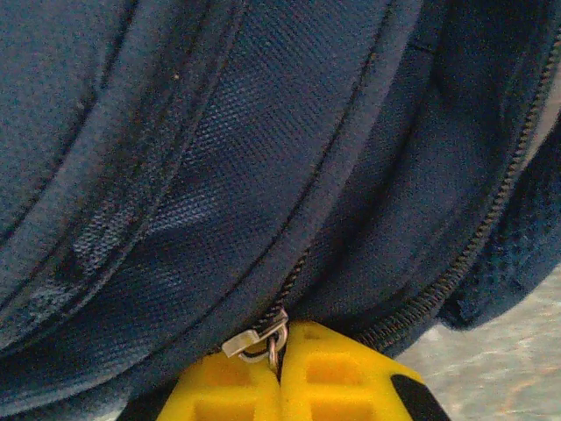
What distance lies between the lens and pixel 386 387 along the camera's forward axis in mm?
60

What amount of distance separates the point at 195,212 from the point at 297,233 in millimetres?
19

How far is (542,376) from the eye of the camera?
0.422 feet

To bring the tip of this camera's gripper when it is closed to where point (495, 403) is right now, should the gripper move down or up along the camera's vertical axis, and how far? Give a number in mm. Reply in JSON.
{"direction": "down", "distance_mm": 40}

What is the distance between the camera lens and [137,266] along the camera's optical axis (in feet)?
0.205

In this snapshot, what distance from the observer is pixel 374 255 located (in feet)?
0.264

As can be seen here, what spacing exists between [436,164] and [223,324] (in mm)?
59

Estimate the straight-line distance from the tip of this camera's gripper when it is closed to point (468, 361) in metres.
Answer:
0.085

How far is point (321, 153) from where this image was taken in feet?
0.203

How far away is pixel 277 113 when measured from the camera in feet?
0.198

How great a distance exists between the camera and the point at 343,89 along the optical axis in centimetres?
6.0

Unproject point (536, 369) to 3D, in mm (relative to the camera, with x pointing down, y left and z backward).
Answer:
(61, -96, -129)

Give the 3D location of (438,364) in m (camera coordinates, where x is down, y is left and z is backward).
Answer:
(0.062, -0.061, -0.133)

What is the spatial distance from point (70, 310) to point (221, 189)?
0.112 ft

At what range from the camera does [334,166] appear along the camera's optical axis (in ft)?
0.208

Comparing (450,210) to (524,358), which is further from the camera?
(524,358)

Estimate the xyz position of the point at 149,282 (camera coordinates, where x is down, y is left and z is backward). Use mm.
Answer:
(14, 25, -62)

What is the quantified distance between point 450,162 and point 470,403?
10.5cm

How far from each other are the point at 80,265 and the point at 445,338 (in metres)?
0.131

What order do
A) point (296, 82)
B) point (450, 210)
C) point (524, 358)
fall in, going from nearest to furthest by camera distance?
point (296, 82), point (450, 210), point (524, 358)

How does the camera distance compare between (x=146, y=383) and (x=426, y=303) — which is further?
(x=426, y=303)

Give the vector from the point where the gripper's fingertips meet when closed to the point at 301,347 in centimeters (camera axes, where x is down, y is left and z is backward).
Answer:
(-0.5, -0.3, 2.1)

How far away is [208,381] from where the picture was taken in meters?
0.062

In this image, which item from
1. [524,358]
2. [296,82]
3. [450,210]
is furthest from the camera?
[524,358]

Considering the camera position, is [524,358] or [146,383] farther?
[524,358]

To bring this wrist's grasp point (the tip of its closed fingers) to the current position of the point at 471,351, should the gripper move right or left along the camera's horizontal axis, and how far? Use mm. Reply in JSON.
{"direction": "right", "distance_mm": 72}

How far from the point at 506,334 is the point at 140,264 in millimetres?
137
